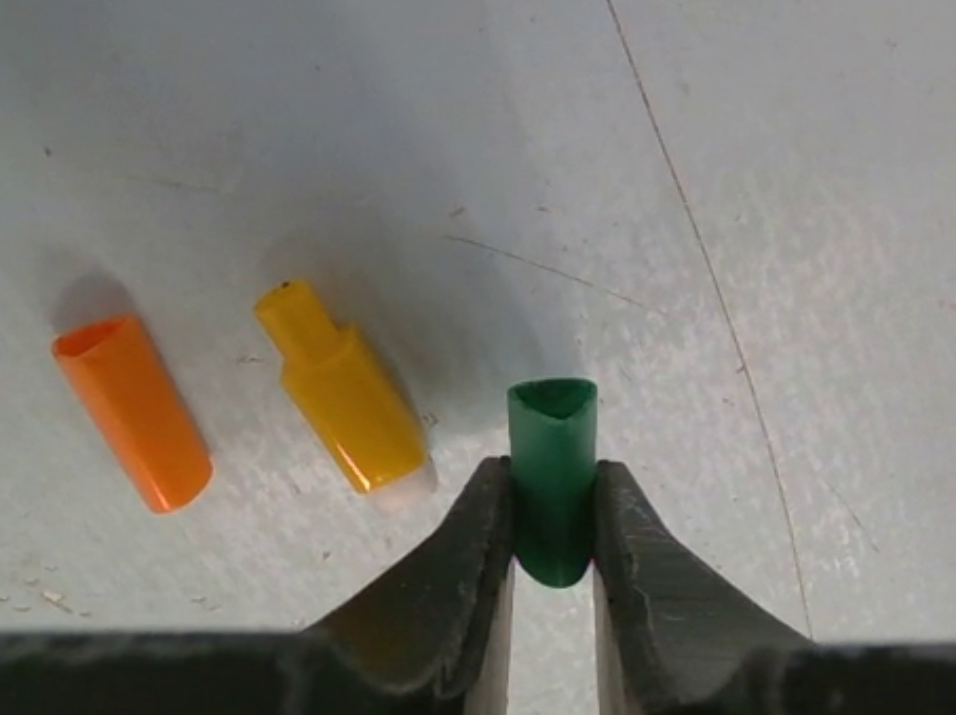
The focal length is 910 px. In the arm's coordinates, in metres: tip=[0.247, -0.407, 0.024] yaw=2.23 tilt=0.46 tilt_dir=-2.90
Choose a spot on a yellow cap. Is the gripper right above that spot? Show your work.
Yellow cap: at (342, 391)
Going straight down, the gripper lands at: (555, 480)
Gap right in the image ≈ -0.032 m
Gap up in the image ≈ 0.017 m
Image right, in the arm's axes = (cos(yaw), sin(yaw)) = (cos(2.23), sin(2.23)) = (-0.612, 0.790)
Image up, in the arm's axes = (-sin(yaw), cos(yaw)) = (-0.790, -0.612)
Move = gap right · image right + gap up · image up = -0.032 · (-0.612, 0.790) + 0.017 · (-0.790, -0.612) = (0.006, -0.036) m
New position = tip + move = (0.247, -0.407) + (0.006, -0.036) = (0.253, -0.443) m
Length of the move = √(0.006² + (-0.036)²) = 0.036 m
Lined up (within 0.02 m)? 0.036 ≥ 0.02, so no
